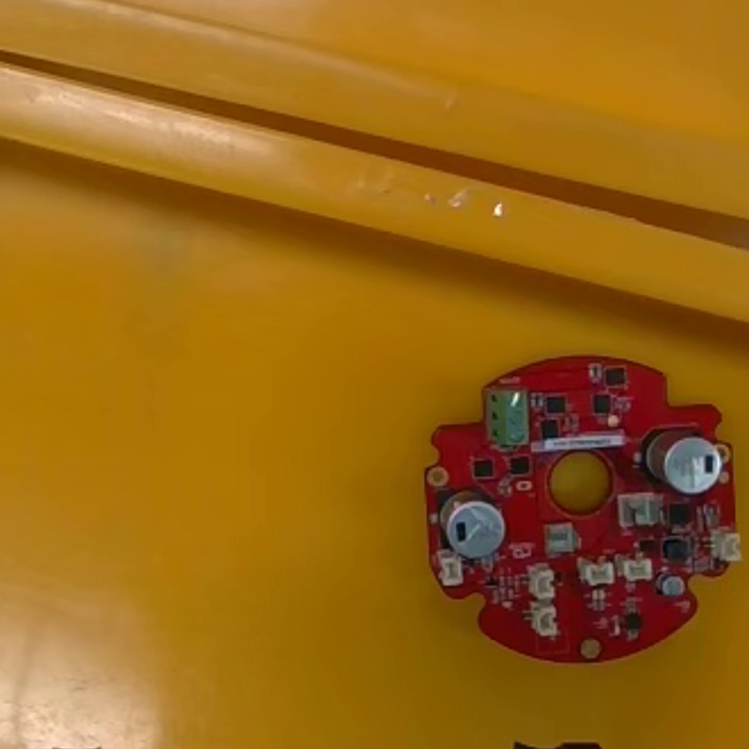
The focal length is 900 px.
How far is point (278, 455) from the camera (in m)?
0.27
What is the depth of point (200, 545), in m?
0.27
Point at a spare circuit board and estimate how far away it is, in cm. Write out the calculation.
Position in the image: (577, 505)
Edges: (569, 356), (593, 662)
Size in pixels = sqrt((593 - 569)^2 + (662 - 356)^2) = 307 px
Physical size: about 9.1 cm
Depth = focal length * physical size / size in pixels = 900 * 9.1 / 307 = 26.7 cm
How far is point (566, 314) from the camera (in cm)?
26.0
